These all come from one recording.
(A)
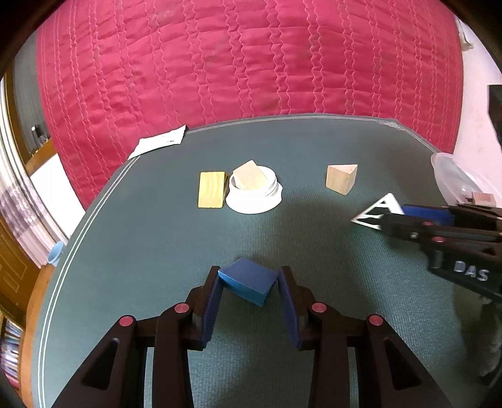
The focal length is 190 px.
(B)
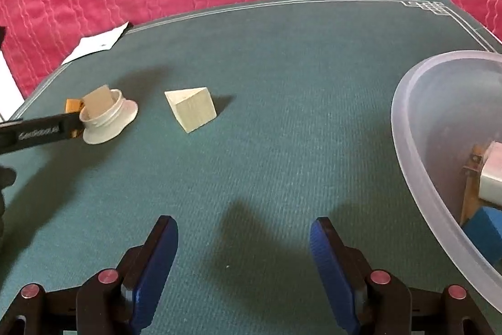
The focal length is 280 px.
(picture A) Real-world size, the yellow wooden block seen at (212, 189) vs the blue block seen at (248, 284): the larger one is the yellow wooden block.
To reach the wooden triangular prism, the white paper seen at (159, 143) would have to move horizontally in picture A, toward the right.
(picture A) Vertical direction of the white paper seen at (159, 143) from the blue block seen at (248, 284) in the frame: up
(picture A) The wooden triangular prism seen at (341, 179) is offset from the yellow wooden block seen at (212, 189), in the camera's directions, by 141 mm right, 10 mm up and 18 mm back.
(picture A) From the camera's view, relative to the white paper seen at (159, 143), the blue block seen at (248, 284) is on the right.
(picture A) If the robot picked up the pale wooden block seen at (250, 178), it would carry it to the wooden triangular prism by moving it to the right in the frame.
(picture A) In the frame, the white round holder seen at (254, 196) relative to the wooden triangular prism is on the left.
